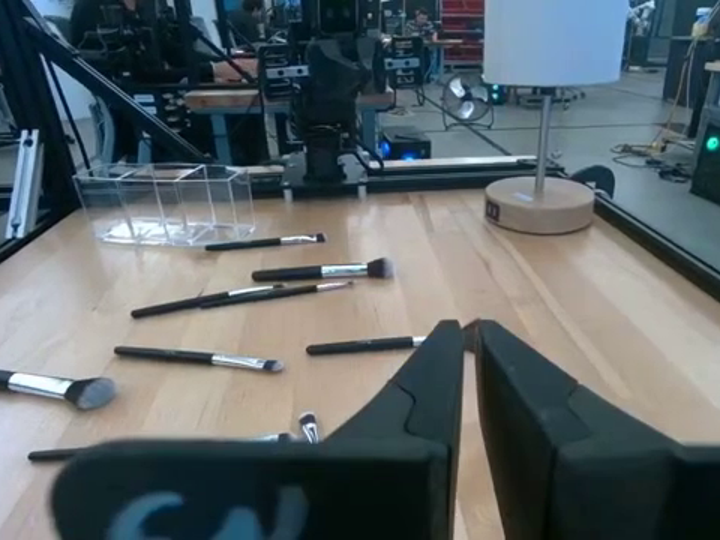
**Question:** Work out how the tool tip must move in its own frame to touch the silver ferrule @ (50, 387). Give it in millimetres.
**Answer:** left 260 mm / down 133 mm / forward 184 mm

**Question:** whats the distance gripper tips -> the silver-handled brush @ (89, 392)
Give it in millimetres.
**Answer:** 321 mm

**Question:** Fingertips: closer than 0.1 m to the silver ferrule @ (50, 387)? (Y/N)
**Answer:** N

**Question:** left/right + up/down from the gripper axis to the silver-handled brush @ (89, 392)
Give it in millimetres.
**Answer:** left 231 mm / down 133 mm

